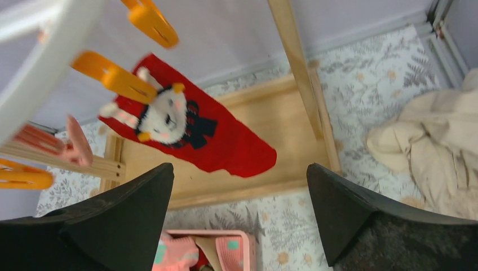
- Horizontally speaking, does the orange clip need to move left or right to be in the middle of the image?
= right
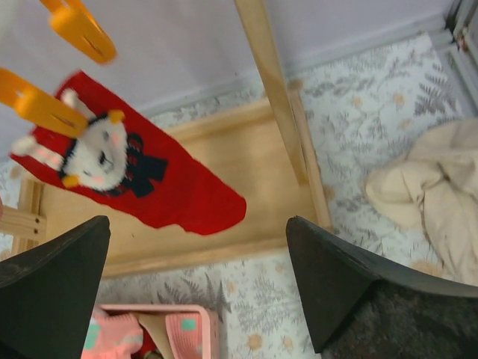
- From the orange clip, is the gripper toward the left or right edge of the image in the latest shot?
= right
